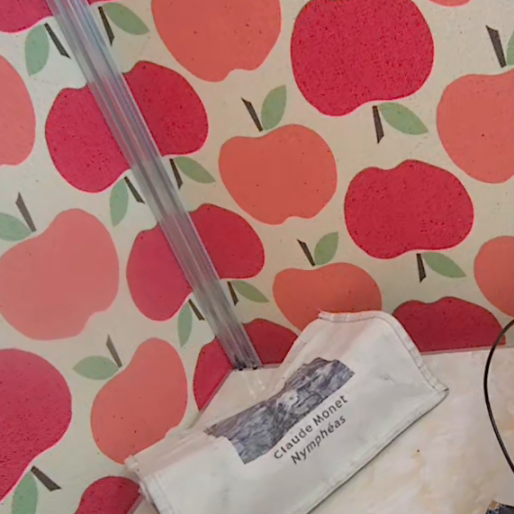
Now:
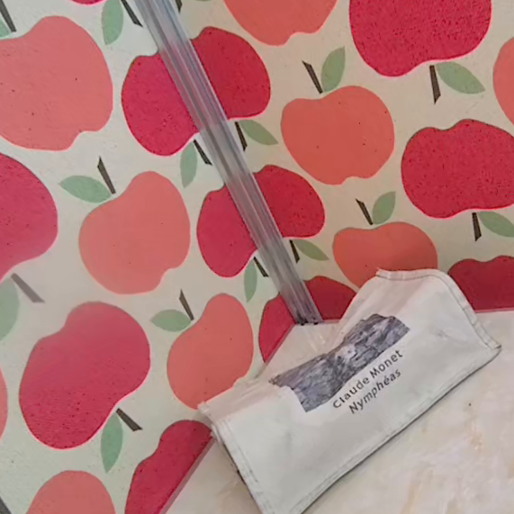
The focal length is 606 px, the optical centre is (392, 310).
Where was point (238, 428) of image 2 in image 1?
[170, 483]
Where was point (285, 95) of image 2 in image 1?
[224, 133]
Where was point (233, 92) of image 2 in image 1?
[168, 128]
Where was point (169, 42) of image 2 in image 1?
[99, 75]
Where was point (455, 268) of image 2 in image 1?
[400, 310]
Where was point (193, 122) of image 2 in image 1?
[125, 158]
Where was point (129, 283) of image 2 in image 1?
[49, 327]
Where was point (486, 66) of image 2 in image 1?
[429, 107]
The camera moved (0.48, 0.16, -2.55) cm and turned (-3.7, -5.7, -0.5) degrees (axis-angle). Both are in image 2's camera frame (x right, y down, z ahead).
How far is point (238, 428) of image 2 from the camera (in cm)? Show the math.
Match in image 1: (170, 483)
Lens distortion: small, but non-square pixels can throw off triangulation
Depth by eye ≈ 70.5 cm
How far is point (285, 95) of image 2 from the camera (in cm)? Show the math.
Match in image 1: (224, 133)
Lens distortion: small, but non-square pixels can throw off triangulation
Depth by eye ≈ 88.7 cm
